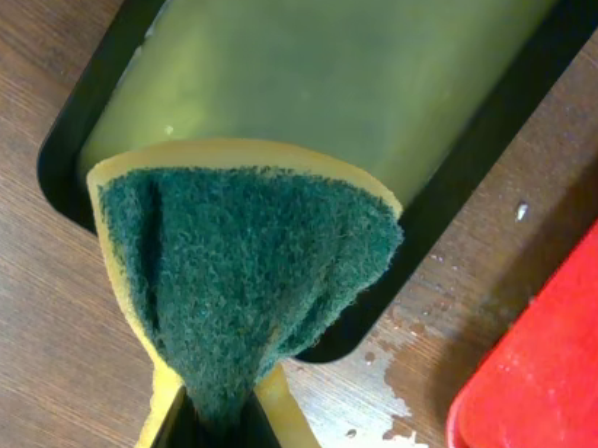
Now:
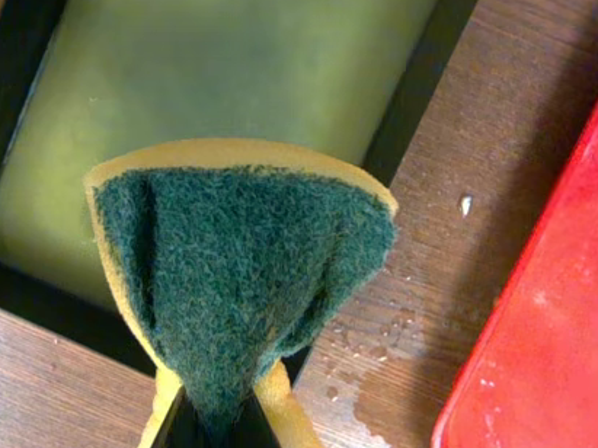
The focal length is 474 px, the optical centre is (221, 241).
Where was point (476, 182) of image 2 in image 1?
[534, 192]
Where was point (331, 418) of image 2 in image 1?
[363, 378]
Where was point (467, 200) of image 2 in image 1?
[523, 207]
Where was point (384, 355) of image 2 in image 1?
[421, 331]
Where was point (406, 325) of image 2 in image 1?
[445, 308]
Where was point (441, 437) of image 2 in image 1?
[458, 407]
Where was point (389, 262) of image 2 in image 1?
[441, 253]
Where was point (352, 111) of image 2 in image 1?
[443, 109]
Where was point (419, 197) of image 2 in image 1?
[483, 198]
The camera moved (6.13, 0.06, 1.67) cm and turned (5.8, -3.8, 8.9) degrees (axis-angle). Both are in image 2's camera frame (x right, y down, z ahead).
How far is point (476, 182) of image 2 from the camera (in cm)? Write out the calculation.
Same point in image 1: (534, 192)
Lens distortion: small
With the camera's turn undone = (534, 192) rotated by (-5.8, 3.8, -8.9) degrees = (569, 187)
Shift in x = 569 - 476 = 93 px
Pixels from centre = 569 - 221 = 348 px
Depth = (focal length * move right - pixels from centre * move ahead) / shift = (474 * 6.13 - 348 * 1.67) / 93 = (2905.62 - 581.16) / 93 = 2324.46 / 93 = 25.0 cm
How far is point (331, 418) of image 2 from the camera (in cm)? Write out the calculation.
Same point in image 1: (363, 378)
Lens distortion: small
With the camera's turn undone = (363, 378) rotated by (-5.8, 3.8, -8.9) degrees = (428, 408)
Shift in x = 428 - 331 = 97 px
Pixels from centre = 428 - 221 = 207 px
Depth = (focal length * move right - pixels from centre * move ahead) / shift = (474 * 6.13 - 207 * 1.67) / 97 = (2905.62 - 345.69) / 97 = 2559.93 / 97 = 26.4 cm
